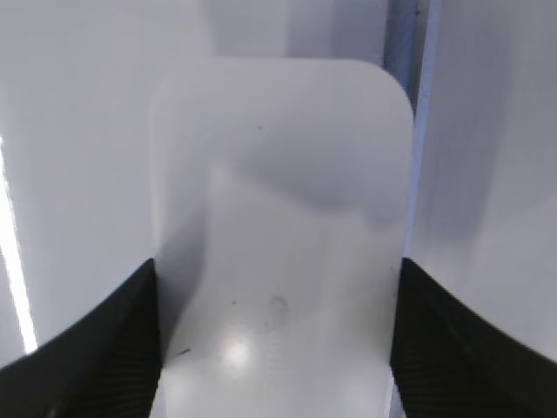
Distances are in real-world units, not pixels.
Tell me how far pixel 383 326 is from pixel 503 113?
10.6cm

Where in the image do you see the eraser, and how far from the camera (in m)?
[278,174], 0.101 m

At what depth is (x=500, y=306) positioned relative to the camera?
20.1cm

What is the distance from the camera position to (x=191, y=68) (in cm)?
9.6

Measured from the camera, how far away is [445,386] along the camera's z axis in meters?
0.080

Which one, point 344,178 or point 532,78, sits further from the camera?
point 532,78

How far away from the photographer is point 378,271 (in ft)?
0.352

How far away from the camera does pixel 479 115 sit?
0.169m

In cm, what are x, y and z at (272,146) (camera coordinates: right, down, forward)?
(-0.2, -1.1, 10.0)

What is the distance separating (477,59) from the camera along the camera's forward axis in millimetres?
162

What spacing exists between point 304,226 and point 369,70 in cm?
4.0

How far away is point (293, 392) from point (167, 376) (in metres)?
0.034

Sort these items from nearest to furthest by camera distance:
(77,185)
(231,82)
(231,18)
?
(231,82) < (231,18) < (77,185)

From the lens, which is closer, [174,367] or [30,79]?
[174,367]

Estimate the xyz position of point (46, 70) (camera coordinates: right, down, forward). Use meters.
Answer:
(-0.085, -0.045, 0.156)

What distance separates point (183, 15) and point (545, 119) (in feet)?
0.470

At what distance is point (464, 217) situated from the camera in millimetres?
184

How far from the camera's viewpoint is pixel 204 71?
0.317ft
